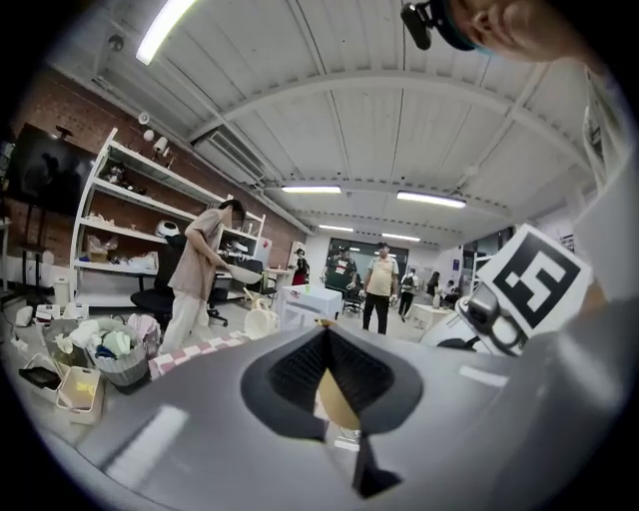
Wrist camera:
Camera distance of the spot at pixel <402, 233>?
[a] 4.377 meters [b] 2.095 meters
a
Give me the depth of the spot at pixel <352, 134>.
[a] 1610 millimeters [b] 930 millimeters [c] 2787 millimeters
a
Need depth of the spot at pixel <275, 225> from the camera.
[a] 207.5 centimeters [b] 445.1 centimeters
b
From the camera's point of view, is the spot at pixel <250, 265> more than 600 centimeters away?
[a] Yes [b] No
b
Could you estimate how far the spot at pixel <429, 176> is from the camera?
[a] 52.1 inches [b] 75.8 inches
b
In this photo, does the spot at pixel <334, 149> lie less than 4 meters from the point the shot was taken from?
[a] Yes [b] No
a
